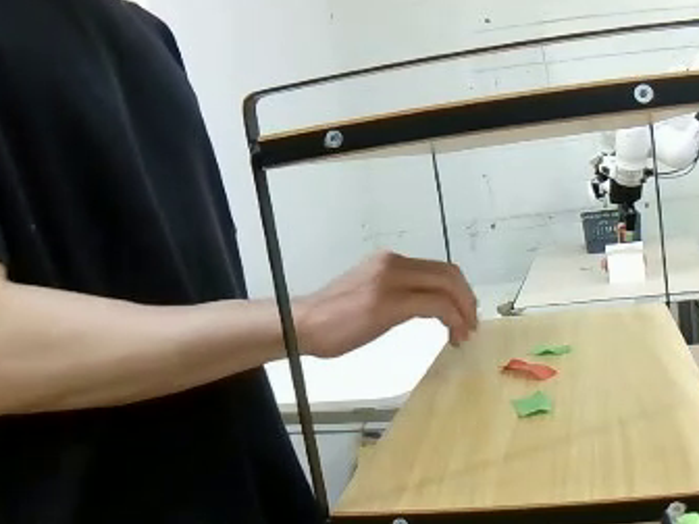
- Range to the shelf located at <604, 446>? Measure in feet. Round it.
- 1 foot
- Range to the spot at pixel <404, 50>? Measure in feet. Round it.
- 11 feet
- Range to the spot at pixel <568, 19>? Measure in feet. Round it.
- 10 feet
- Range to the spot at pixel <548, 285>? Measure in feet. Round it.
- 7 feet
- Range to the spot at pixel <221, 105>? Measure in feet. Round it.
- 8 feet
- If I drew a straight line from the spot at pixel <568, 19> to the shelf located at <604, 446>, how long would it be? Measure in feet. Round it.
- 10 feet
